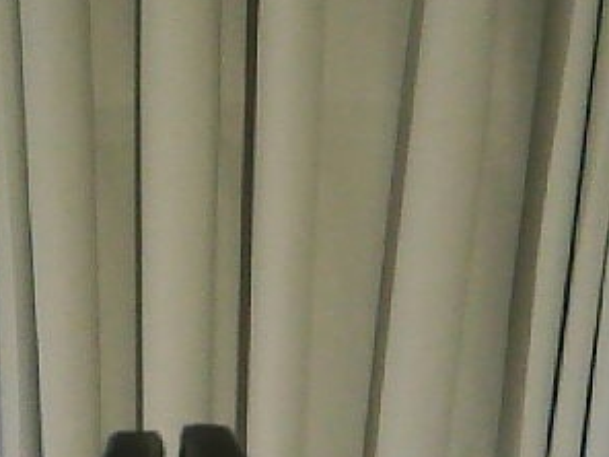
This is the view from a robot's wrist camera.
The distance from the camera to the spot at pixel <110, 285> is 41.7 in.
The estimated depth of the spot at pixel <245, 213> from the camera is 42.2 in.
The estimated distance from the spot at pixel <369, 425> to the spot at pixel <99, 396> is 11.8 in.
